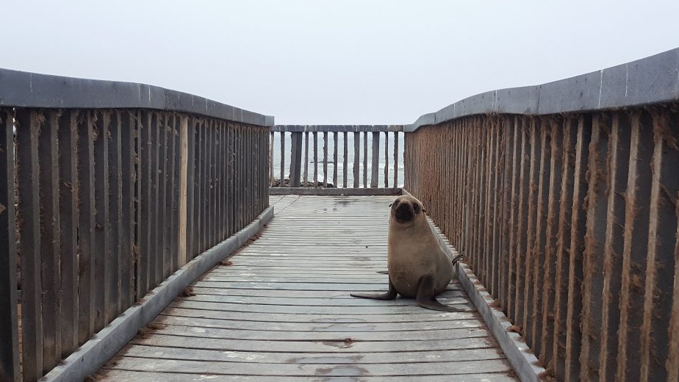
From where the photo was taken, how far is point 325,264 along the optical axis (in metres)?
6.92

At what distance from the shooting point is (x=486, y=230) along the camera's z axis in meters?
5.12

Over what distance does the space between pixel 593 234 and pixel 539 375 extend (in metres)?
0.92

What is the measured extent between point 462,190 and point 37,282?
4.07 meters

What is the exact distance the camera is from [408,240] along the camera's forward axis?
17.6 ft

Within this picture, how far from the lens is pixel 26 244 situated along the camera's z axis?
9.92 ft

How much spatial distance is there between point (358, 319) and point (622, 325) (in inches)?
105

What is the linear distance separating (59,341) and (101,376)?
1.31 feet

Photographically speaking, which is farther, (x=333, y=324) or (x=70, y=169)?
(x=333, y=324)

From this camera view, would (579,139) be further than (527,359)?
No

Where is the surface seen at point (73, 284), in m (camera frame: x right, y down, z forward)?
(-1.36, 0.48, 3.47)

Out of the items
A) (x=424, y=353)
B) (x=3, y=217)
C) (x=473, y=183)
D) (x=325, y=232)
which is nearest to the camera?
(x=3, y=217)

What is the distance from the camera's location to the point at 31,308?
10.0ft

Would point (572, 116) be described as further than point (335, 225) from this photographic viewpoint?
No

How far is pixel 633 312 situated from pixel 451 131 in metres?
4.72

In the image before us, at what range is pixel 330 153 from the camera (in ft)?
249

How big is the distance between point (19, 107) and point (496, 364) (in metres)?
2.82

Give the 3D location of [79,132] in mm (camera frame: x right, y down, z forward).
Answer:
(-1396, -314, 3630)

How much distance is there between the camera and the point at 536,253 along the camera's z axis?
11.7 ft

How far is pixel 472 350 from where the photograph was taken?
4.14 m

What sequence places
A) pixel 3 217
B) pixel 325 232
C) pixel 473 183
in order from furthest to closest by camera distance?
pixel 325 232 → pixel 473 183 → pixel 3 217

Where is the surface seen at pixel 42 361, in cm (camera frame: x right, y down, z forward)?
(-138, 79, 315)

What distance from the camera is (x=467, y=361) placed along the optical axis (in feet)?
13.0
